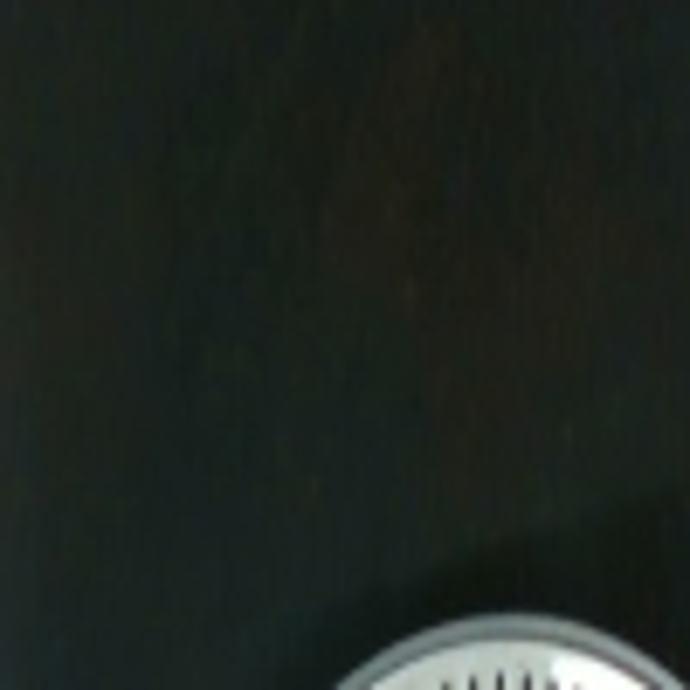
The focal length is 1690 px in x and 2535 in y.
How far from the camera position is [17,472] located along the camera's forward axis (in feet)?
1.28

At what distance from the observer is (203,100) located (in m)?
0.39

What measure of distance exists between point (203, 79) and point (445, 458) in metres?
0.08

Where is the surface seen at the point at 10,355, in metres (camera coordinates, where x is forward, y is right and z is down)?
(0.390, -0.078, 0.002)

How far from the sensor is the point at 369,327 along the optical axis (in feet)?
1.30

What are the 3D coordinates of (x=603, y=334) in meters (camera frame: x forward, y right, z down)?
(0.399, 0.060, -0.002)

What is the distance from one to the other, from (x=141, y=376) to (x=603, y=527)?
111mm

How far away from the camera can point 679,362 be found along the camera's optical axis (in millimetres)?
400

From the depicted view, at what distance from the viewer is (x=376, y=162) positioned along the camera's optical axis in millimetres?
395

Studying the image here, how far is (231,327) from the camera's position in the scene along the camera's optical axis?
393 mm

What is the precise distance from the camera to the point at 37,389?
39.0 centimetres

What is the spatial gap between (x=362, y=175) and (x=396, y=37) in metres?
0.02

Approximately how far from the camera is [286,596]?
39.5cm

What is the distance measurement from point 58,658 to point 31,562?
16 millimetres

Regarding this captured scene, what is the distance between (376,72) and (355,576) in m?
0.08

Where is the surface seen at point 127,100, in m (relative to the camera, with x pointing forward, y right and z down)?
(0.391, -0.050, -0.038)

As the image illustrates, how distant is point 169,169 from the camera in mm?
392

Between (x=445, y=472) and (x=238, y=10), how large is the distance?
0.09 meters
